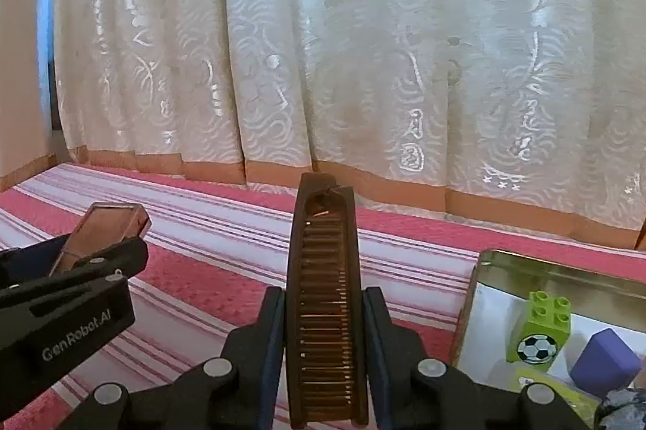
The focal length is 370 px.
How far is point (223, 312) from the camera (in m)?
0.25
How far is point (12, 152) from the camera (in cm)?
44.4
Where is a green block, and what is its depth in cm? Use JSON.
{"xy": [542, 326], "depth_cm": 17.9}
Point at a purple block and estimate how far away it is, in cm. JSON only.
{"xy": [605, 356], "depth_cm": 15.3}
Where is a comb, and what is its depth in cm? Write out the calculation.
Position in the image: (327, 312)
Edge pixels: (284, 302), (363, 299)
Size in pixels = √((363 − 284)² + (302 − 299)²) = 79 px
Real size ≈ 2.5 cm
Depth = focal length × real size / size in pixels = 370 × 2.5 / 79 = 11.7 cm
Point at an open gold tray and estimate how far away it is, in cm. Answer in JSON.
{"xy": [610, 302], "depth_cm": 21.0}
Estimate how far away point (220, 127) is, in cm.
42.9
